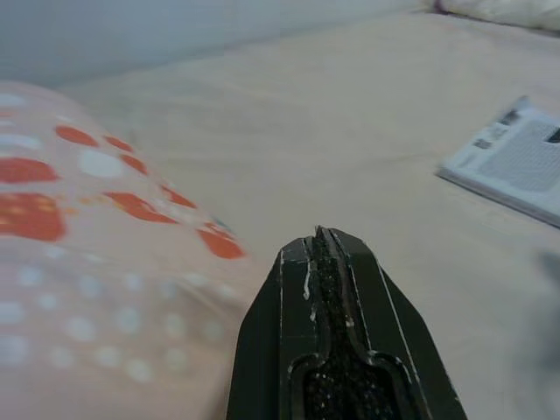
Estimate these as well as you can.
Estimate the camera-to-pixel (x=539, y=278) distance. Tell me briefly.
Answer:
The range from the camera to pixel (x=539, y=278) is 0.259 m.
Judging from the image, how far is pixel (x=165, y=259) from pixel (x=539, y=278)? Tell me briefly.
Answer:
The vector from pixel (x=165, y=259) to pixel (x=539, y=278) has a length of 0.269 m.
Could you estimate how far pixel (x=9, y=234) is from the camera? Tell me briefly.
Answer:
Pixel (x=9, y=234) appears at a camera distance of 0.118 m.
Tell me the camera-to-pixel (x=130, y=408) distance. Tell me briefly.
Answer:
Pixel (x=130, y=408) is at a depth of 0.091 m.
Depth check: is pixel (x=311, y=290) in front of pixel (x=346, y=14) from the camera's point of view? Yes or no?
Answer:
Yes
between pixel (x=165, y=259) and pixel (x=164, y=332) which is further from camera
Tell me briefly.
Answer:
Of pixel (x=165, y=259) and pixel (x=164, y=332), the one farther from the camera is pixel (x=165, y=259).
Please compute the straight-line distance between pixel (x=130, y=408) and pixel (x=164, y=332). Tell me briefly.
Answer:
distance from pixel (x=130, y=408) to pixel (x=164, y=332) is roughly 0.021 m
